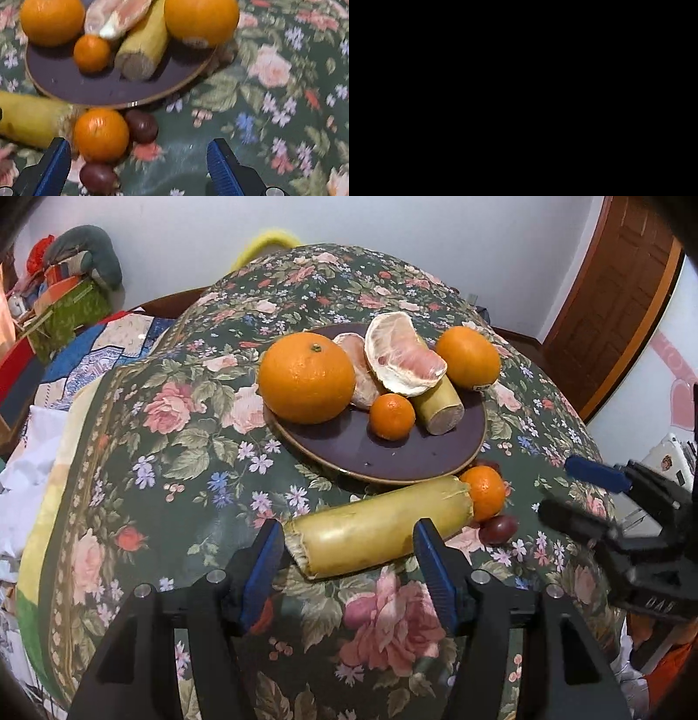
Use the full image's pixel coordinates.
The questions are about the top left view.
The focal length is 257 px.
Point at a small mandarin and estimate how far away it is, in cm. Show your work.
Location: (92, 53)
Opposite edges: (91, 34), (93, 73)
Size in the image = sqrt((93 - 91)^2 + (73 - 34)^2) = 39 px
Real size ≈ 3.4 cm
Distance = focal length * real size / size in the image = 257 * 3.4 / 39 = 22.4 cm
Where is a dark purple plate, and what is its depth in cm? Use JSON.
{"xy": [70, 80], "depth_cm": 22.5}
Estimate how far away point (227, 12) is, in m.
0.182
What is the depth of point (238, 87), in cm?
19.4
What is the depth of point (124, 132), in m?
0.162
